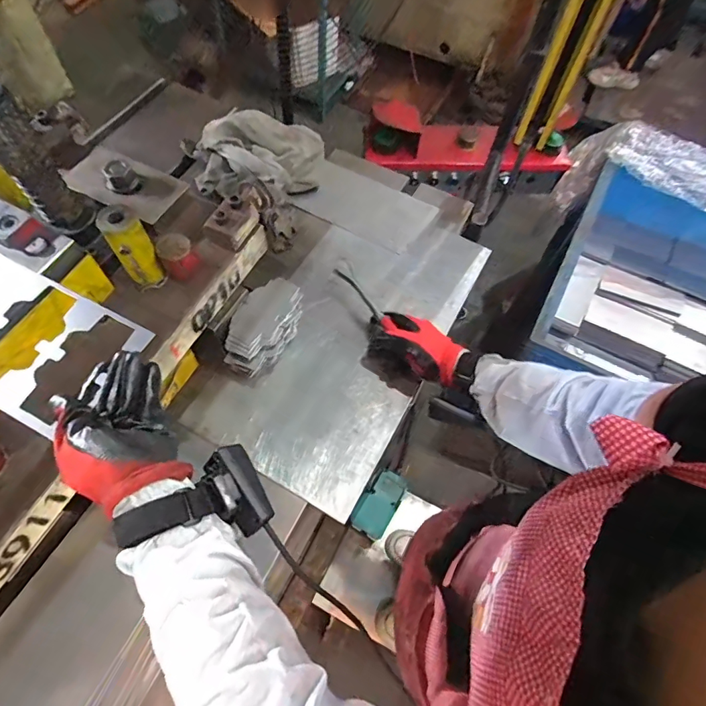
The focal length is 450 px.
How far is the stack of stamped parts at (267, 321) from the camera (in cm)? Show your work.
Endpoints: (295, 285), (231, 368)
Physical size ≈ 14.7 cm
Apparent size = sqrt((295 - 231)^2 + (368 - 285)^2) = 105 px
Depth = focal length * physical size / apparent size = 450 * 14.7 / 105 = 63.0 cm
